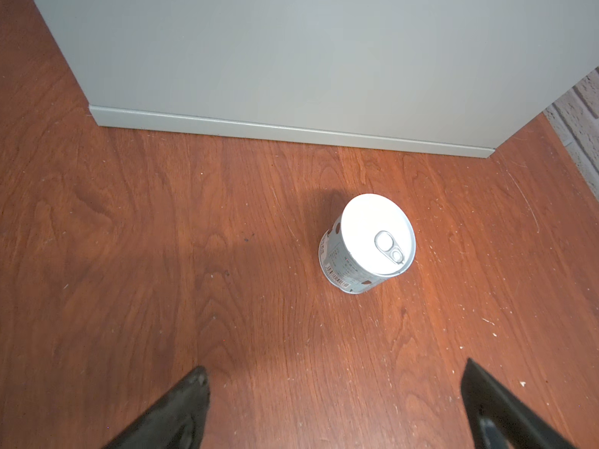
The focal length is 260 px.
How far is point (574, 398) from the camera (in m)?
0.316
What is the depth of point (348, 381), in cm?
23.2
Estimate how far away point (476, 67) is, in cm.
27.6
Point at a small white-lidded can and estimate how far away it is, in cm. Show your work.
Position in the image: (367, 248)
Edges: (338, 287), (399, 207)
Size in the image = sqrt((399 - 338)^2 + (287 - 207)^2) = 101 px
Actual size ≈ 9.3 cm
Depth = focal length * actual size / size in the image = 260 * 9.3 / 101 = 23.9 cm
